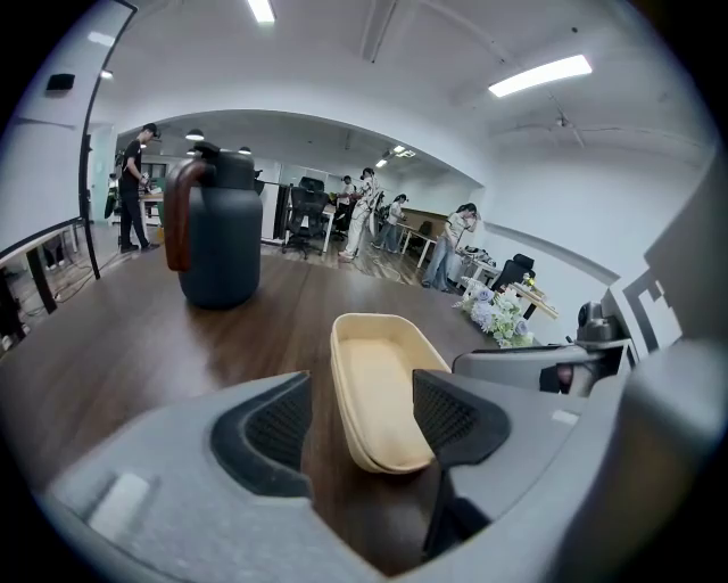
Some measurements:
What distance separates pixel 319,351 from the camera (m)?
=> 0.21 metres.
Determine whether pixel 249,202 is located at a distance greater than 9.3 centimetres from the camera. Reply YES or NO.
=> YES.
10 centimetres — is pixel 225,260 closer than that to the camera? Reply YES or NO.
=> NO.
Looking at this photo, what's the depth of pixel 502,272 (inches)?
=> 87 inches.
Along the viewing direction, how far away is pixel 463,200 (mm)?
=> 3244 millimetres.
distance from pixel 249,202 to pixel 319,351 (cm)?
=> 22 centimetres.
